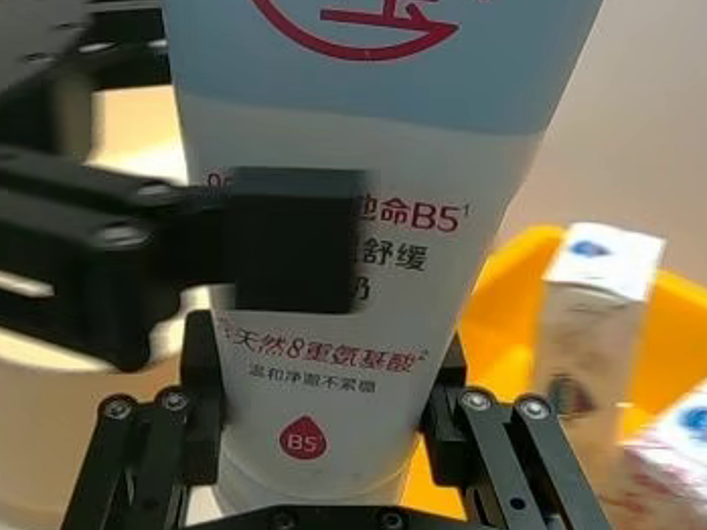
- spatial distance the surface at x=171, y=439 to the surface at x=134, y=516: 15 mm
- spatial distance the surface at x=86, y=15 to the surface at x=7, y=126: 41 mm
- spatial distance the surface at x=426, y=286 to the surface at x=653, y=492: 119 mm
